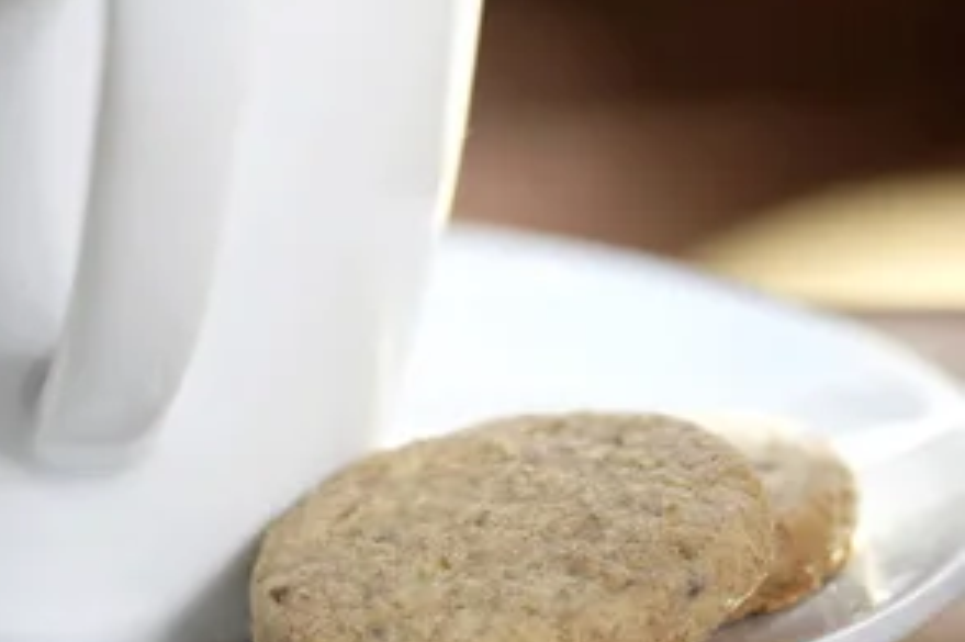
(1) If I'm looking through this camera, how far away is the round biscuit @ (508, 564)?
Solution: 47.9 cm
(2) Estimate how far from the lens the cup handle @ (149, 133) is.
Solution: 45.6 cm
(3) the depth at the spot at (159, 278)?
Solution: 46.3 cm
(4) How far back from the lens is the spot at (798, 518)?
Solution: 50.6 cm
